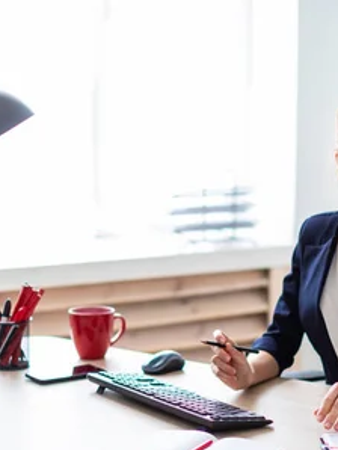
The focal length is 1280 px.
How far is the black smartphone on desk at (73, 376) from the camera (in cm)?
249.6
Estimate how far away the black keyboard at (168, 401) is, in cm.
223.4
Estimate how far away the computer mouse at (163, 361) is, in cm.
252.5
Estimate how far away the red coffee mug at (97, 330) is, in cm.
262.1
